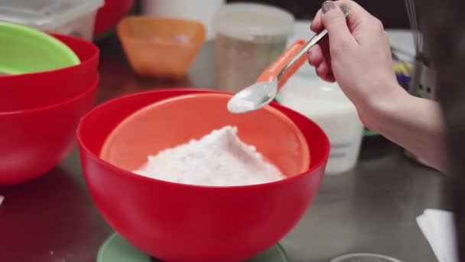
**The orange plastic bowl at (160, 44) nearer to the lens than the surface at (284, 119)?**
No

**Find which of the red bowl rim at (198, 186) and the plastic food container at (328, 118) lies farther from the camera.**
I'd go with the plastic food container.

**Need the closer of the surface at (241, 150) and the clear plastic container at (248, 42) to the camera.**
Pretty sure it's the surface at (241, 150).

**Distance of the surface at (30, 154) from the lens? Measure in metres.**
I'd say 0.891 m.

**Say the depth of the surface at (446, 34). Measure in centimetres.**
It's about 52.3 cm away.

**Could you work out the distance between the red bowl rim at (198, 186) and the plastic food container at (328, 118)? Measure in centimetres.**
approx 30.8 cm

